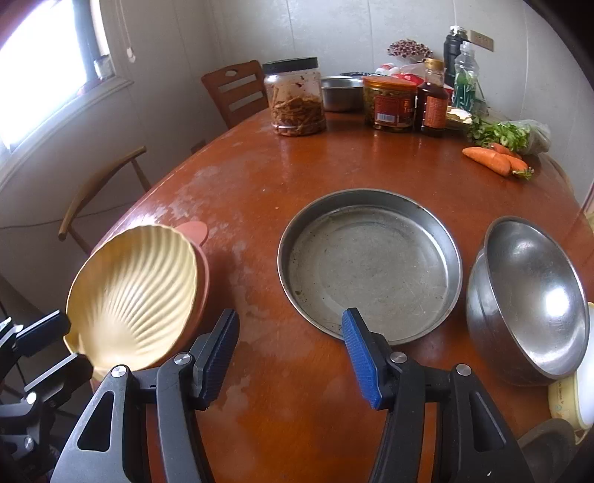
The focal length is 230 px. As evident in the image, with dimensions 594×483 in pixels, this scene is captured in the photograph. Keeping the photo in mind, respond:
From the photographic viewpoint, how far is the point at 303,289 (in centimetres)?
16.6

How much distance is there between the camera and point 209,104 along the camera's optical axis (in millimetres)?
1064

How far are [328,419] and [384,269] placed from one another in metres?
0.12

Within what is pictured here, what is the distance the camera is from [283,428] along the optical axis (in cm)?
10.9

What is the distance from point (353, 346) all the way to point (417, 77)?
690 mm

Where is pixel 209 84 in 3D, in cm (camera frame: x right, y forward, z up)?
(-37.3, 76.3, 75.6)

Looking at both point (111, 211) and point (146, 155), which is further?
point (146, 155)

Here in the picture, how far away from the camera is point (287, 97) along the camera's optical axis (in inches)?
11.99

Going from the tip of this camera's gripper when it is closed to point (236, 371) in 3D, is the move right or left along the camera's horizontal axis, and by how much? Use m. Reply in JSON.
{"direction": "left", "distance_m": 0.039}

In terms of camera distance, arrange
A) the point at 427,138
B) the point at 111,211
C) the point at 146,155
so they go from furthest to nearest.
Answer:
the point at 146,155, the point at 111,211, the point at 427,138

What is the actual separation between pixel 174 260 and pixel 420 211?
214 millimetres

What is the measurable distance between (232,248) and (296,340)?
0.346ft

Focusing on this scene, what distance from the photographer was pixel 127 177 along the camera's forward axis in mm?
758

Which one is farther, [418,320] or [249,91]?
[249,91]

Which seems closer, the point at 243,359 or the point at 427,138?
the point at 243,359

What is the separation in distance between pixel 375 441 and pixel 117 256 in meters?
0.27

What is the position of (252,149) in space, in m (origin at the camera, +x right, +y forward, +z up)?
(-0.067, 0.346, 0.172)

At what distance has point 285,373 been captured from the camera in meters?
0.13

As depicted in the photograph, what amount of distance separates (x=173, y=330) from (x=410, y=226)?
0.696 feet

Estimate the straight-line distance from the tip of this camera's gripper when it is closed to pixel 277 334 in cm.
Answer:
3.1

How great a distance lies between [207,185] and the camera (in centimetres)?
29.3

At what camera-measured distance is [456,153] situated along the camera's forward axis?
284 millimetres

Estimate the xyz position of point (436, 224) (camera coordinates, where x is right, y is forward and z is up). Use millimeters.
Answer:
(121, 167, 25)

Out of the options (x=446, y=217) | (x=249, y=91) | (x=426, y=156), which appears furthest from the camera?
(x=249, y=91)

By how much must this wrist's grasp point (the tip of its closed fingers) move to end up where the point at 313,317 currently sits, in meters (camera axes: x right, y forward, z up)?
(0.013, 0.019, -0.006)

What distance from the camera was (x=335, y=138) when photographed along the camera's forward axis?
0.34 meters

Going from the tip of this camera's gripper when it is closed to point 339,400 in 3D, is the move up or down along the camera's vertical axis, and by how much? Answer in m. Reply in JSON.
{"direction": "down", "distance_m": 0.052}
